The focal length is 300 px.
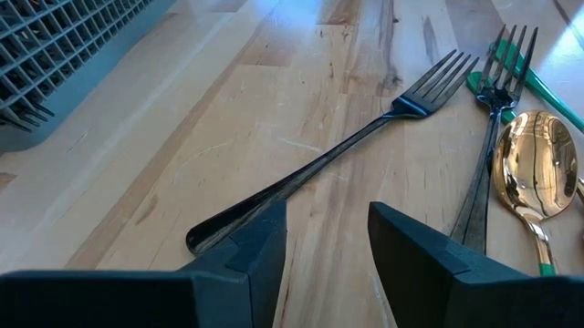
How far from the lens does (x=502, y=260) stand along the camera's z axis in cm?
12.1

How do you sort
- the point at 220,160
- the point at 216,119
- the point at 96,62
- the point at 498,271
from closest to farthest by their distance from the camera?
the point at 498,271, the point at 220,160, the point at 216,119, the point at 96,62

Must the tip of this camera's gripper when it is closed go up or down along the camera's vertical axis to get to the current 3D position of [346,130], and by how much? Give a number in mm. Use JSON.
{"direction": "up", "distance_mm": 41}

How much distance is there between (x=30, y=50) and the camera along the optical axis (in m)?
0.183

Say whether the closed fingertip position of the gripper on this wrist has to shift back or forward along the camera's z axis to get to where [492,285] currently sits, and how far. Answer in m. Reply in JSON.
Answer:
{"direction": "back", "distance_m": 0.060}

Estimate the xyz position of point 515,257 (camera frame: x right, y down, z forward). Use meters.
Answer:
(0.092, 0.038, 0.122)

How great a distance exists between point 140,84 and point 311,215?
0.608 feet

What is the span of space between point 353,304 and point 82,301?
0.328 feet

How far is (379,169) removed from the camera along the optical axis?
6.27 inches

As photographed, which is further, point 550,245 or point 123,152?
point 123,152

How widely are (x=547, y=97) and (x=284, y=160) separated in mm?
167

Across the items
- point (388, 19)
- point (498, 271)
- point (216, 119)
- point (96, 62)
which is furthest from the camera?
point (388, 19)

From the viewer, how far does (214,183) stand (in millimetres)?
160

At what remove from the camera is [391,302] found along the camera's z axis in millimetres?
88

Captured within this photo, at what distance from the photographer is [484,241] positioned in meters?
0.125

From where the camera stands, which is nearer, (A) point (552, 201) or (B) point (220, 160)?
(A) point (552, 201)

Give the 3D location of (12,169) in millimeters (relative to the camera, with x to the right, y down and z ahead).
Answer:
(-171, 2, 177)

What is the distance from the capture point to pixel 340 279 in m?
0.121

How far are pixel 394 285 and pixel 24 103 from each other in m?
0.228

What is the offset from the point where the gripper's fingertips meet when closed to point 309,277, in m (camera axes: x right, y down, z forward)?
(-0.004, 0.027, 0.013)

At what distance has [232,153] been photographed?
0.175 m

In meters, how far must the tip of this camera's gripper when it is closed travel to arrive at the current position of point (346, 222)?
0.033

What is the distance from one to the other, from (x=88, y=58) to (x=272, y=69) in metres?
0.147

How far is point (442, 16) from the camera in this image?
280 millimetres

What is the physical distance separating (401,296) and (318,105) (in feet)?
0.471

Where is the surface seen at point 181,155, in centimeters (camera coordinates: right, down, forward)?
(-6.8, -0.7, 17.7)

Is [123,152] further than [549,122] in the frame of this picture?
Yes
